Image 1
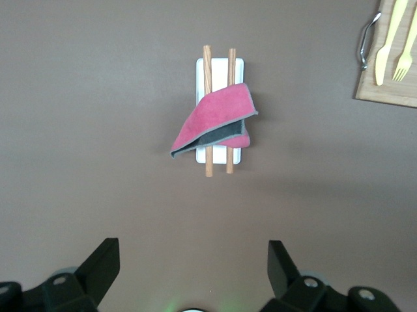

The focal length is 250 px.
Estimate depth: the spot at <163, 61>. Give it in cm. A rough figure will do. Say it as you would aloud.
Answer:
Fifty-eight centimetres.
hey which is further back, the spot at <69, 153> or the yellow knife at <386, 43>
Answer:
The spot at <69, 153>.
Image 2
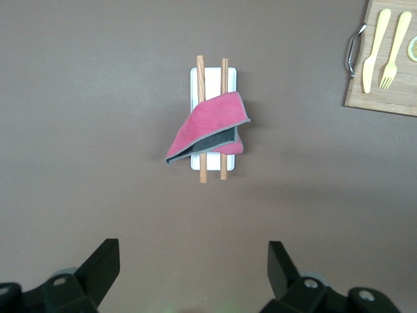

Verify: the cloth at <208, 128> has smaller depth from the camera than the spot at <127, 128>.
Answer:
Yes.
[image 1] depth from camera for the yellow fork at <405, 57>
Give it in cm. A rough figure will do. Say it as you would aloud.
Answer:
Fifty-three centimetres.
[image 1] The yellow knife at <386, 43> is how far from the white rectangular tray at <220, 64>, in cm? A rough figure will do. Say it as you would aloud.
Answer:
Thirty-five centimetres.
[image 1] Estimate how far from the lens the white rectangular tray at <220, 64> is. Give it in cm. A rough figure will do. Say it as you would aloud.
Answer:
Fifty-six centimetres.
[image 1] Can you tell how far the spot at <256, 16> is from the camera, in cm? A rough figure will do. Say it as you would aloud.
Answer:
Fifty-five centimetres.
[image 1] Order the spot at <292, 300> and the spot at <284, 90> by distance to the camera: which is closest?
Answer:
The spot at <292, 300>.
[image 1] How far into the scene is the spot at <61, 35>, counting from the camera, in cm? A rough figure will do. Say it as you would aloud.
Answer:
Fifty-eight centimetres.
